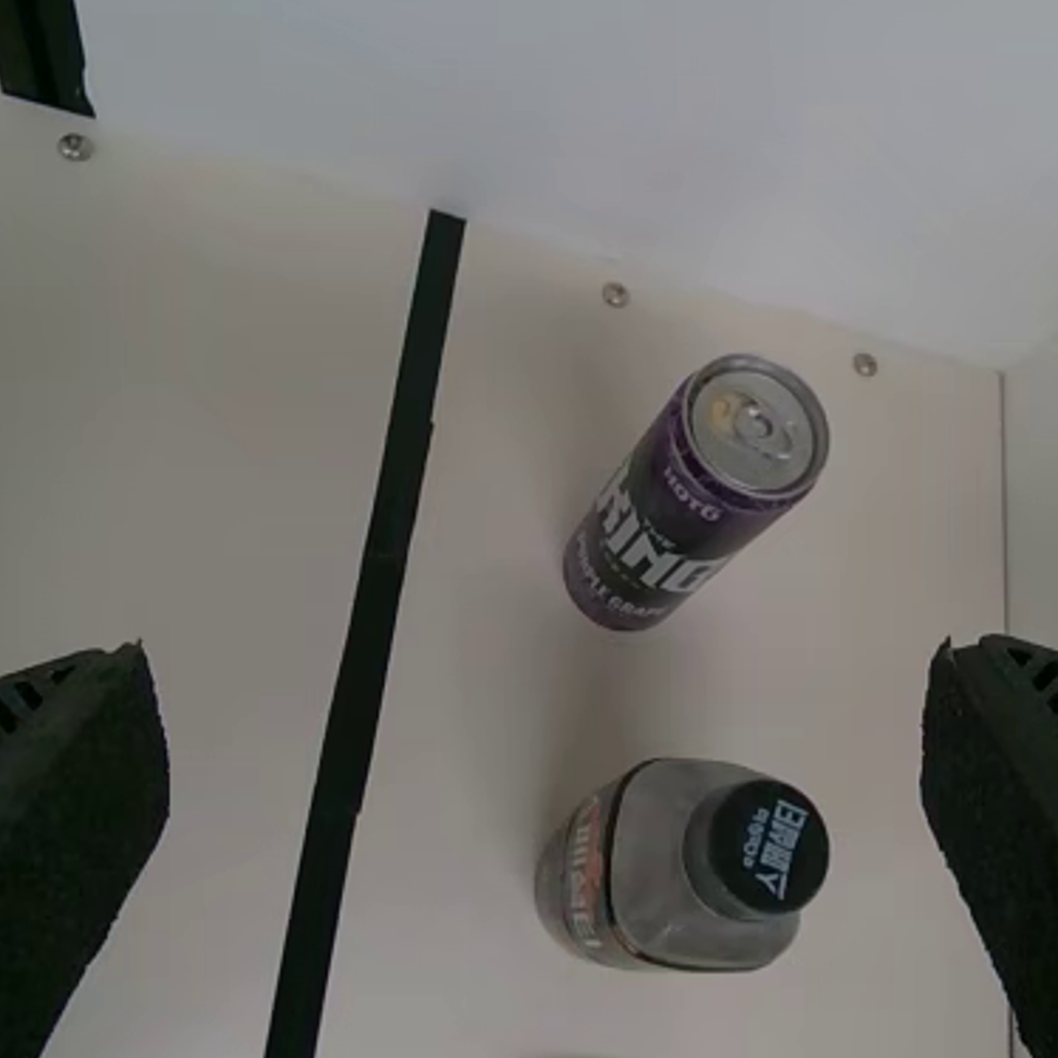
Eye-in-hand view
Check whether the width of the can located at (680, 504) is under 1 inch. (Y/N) N.
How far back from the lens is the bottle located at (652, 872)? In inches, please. 13.4 inches.
